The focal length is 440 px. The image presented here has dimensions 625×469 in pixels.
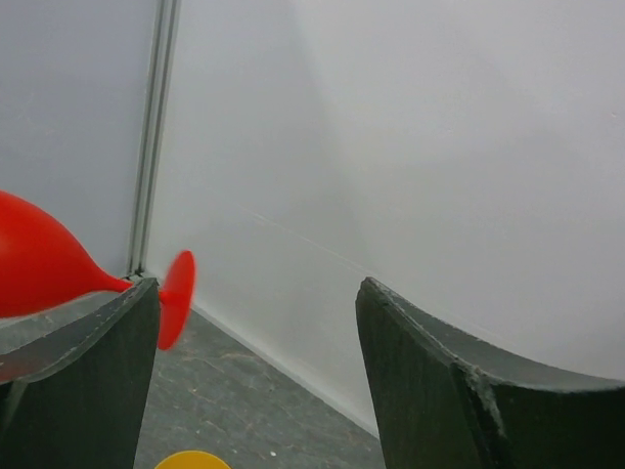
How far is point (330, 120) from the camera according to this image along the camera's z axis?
0.683 meters

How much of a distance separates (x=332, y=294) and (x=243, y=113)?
0.344 meters

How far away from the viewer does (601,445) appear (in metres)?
0.051

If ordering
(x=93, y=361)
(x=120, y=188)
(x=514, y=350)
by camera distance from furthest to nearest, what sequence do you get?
(x=120, y=188), (x=514, y=350), (x=93, y=361)

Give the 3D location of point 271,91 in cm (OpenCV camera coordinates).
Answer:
(-6.9, -23.5, 72.4)

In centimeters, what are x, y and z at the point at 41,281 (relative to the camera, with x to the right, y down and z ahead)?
(-15.8, 2.7, 24.1)

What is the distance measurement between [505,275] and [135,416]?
570 mm

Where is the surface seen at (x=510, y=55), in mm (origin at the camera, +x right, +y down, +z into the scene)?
(234, -213, 554)

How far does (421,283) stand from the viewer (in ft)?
2.166

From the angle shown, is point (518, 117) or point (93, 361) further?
point (518, 117)

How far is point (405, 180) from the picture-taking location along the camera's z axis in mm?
644

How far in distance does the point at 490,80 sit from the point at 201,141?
1.628ft

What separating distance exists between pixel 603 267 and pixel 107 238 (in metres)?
0.836

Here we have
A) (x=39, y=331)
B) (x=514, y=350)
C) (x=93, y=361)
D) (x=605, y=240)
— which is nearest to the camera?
(x=93, y=361)

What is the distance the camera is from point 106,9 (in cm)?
69.2

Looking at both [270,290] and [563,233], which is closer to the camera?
[563,233]

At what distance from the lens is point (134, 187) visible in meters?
0.893

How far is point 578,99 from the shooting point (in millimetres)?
529

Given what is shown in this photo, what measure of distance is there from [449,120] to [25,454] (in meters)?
0.611

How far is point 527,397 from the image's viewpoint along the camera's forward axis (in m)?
0.058

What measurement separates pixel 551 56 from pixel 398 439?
554 mm

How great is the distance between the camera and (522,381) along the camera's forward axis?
2.72 inches

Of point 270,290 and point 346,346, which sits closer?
point 346,346
